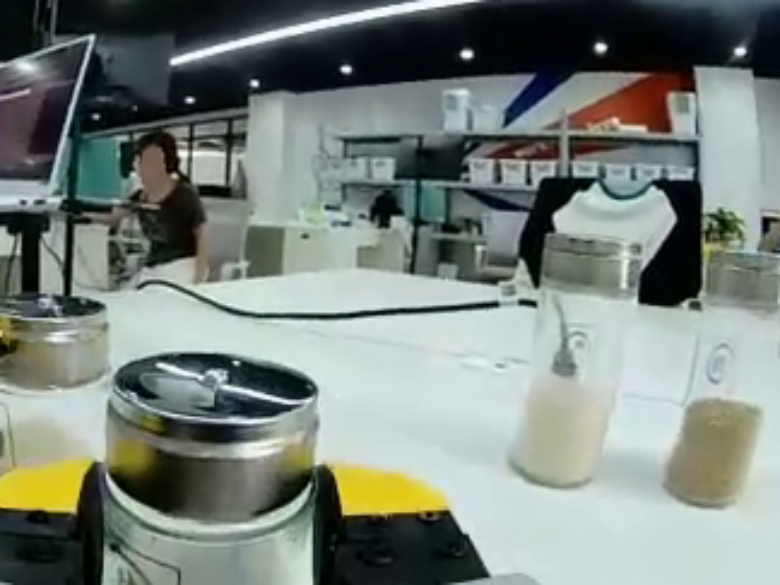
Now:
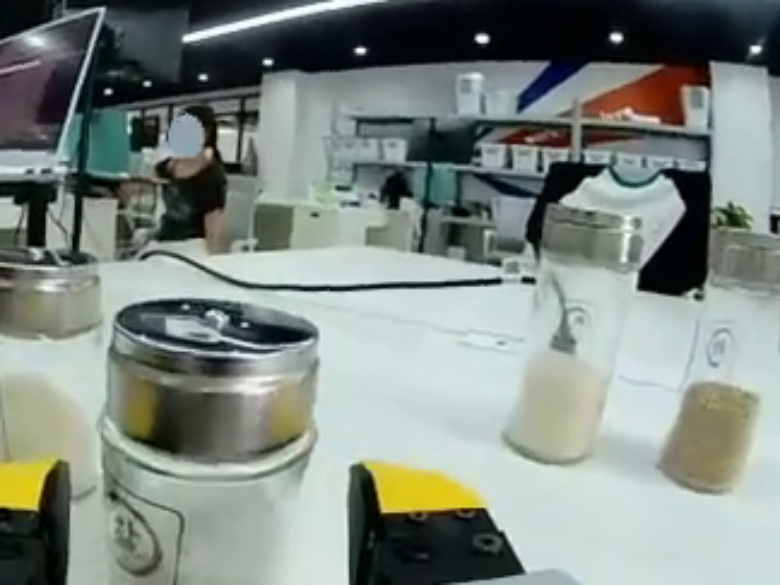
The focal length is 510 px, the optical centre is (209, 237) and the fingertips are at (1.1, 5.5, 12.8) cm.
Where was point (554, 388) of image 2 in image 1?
[557, 413]
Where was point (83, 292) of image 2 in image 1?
[91, 341]
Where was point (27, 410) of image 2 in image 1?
[39, 455]
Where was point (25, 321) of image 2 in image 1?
[34, 372]
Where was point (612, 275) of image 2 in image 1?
[612, 301]
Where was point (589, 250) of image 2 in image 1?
[589, 278]
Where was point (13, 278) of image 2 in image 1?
[22, 329]
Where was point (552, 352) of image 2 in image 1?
[554, 376]
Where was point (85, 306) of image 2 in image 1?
[94, 355]
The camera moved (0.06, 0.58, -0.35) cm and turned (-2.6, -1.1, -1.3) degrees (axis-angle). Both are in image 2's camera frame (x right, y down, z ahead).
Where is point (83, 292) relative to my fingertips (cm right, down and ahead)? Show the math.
Same point in image 1: (91, 341)
Lens distortion: too large to triangulate
Depth ≈ 15.8 cm
Right of the camera = (x - centre x) · depth / focal length = (83 - 209) · 15.8 / 510 = -3.9 cm
Down from the camera = (y - centre y) · depth / focal length = (292 - 237) · 15.8 / 510 = 1.7 cm
From the fingertips = (right, down, depth) - fingertips = (-3.9, 1.7, 15.8) - (1.1, 5.5, 12.8) = (-5.0, -3.8, 3.0) cm
Between the fingers? no
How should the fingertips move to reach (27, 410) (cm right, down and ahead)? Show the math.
Same point in image 1: (39, 455)
Lens distortion: too large to triangulate
Depth ≈ 14.8 cm
Right of the camera ≈ -5.8 cm
Down from the camera ≈ 5.5 cm
From the fingertips = (right, down, depth) - fingertips = (-5.8, 5.5, 14.8) - (1.1, 5.5, 12.8) = (-6.9, 0.0, 2.0) cm
Between the fingers? no
